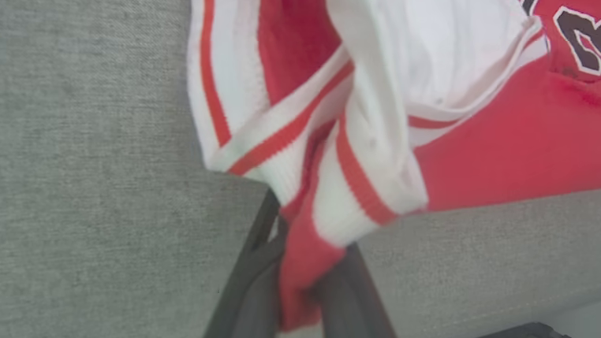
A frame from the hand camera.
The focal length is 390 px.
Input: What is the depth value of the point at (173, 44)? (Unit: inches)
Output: 6.0 in from the camera.
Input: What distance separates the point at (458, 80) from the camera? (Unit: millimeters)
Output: 115 mm, roughly.
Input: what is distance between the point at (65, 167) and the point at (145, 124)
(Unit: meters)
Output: That's roughly 0.031 m.
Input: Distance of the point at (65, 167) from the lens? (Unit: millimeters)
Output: Roughly 140 mm.
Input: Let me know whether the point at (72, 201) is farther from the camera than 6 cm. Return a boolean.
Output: True
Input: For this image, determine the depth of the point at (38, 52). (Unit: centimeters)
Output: Around 13.7 cm.
